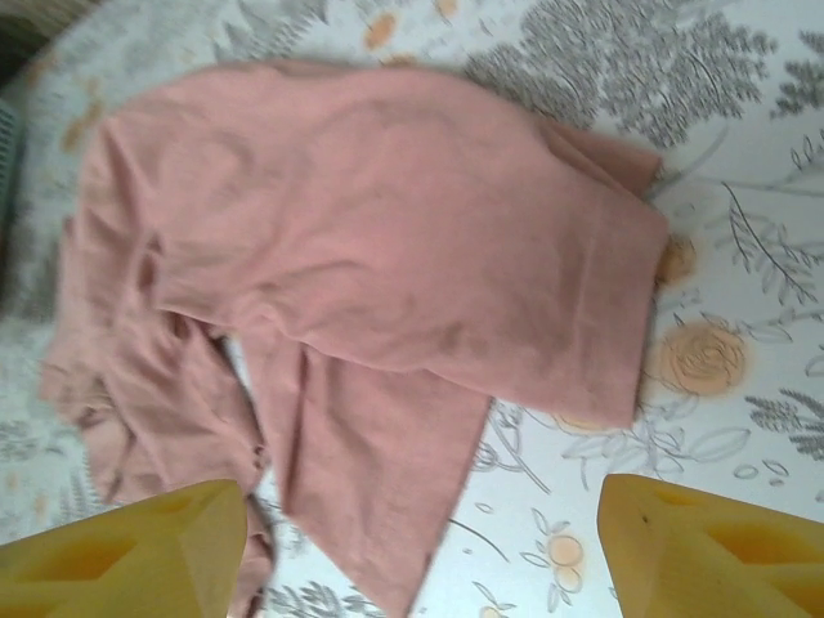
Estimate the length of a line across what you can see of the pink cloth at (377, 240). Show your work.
Physical size ≈ 22.6 cm
Edge pixels: (280, 488), (443, 75)
Size in the image = sqrt((443 - 280)^2 + (488 - 75)^2) = 444 px
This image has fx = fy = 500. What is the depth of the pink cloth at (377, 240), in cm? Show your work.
Depth = focal length * physical size / size in the image = 500 * 22.6 / 444 = 25.5 cm
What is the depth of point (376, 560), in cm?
23.0
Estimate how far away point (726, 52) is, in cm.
19.7
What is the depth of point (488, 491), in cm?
21.1
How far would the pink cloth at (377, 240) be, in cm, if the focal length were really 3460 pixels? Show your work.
Depth = focal length * physical size / size in the image = 3460 * 22.6 / 444 = 176.1 cm
